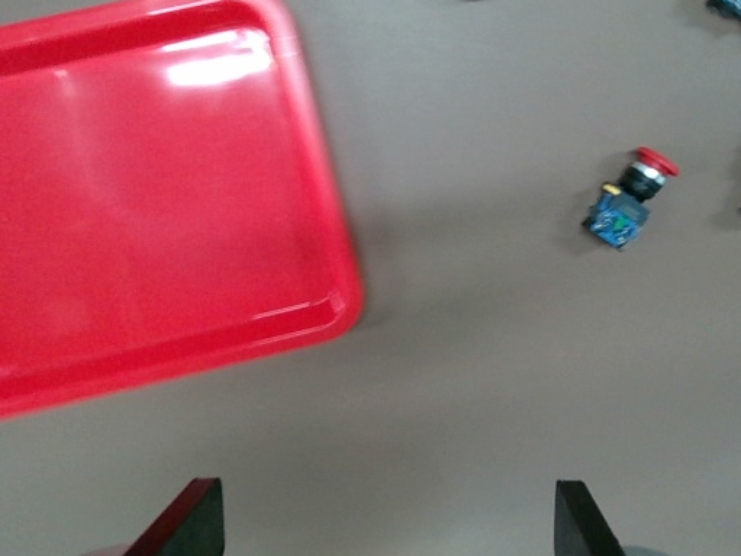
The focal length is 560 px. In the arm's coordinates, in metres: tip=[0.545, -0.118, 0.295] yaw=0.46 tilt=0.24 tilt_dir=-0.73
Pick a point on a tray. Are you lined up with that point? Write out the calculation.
Tray: at (152, 232)
Where the gripper would land: (378, 240)
Error right in the image: about -0.174 m
Error up in the image: about 0.013 m
Image right, in the arm's axes = (cos(yaw), sin(yaw)) = (cos(0.46), sin(0.46)) = (0.896, 0.444)
Image up, in the arm's axes = (-sin(yaw), cos(yaw)) = (-0.444, 0.896)
Move = error right * image right + error up * image up = -0.174 * (0.896, 0.444) + 0.013 * (-0.444, 0.896) = (-0.162, -0.066) m
Goal = tip + move = (0.545, -0.118) + (-0.162, -0.066) = (0.383, -0.184) m
Length of the move = sqrt((-0.162)^2 + (-0.066)^2) = 0.175 m
Lined up (within 0.02 m)? 0.175 >= 0.02, so no
